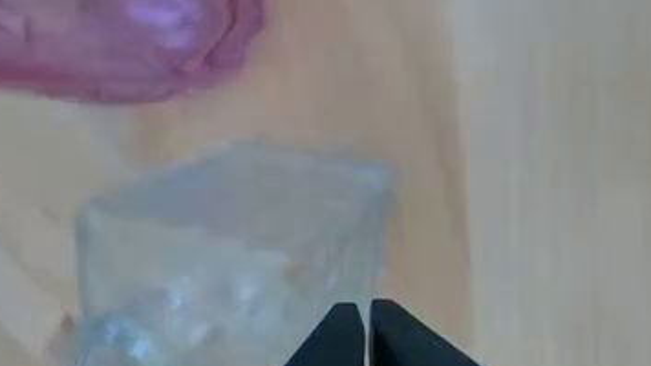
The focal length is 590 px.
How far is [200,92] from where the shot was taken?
0.187 m

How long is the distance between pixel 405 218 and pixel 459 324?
3.7 cm

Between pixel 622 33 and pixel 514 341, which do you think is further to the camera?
pixel 514 341

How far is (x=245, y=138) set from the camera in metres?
0.187

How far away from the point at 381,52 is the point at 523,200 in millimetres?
55

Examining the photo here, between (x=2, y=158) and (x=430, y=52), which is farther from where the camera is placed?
(x=2, y=158)

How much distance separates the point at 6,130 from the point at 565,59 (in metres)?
0.247

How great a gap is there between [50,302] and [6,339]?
0.050m

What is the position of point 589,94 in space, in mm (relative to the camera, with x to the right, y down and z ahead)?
(64, -21, 149)

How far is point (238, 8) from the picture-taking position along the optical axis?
6.38 inches

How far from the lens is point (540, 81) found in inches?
6.01

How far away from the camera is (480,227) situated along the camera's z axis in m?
0.168

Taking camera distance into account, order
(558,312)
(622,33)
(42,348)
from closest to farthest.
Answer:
(622,33) → (558,312) → (42,348)

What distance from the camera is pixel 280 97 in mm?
178

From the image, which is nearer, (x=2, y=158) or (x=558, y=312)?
(x=558, y=312)

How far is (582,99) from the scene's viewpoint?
15.0 centimetres

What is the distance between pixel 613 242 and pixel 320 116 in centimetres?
8.6

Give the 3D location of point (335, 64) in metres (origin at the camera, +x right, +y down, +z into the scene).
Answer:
(0.003, -0.033, 0.170)

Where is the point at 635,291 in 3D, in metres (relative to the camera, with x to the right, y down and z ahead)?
(0.081, 0.029, 0.157)

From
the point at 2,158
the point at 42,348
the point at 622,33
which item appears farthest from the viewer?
the point at 42,348

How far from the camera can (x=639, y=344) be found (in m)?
0.161

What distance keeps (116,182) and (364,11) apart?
15.3cm

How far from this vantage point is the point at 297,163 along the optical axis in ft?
0.600
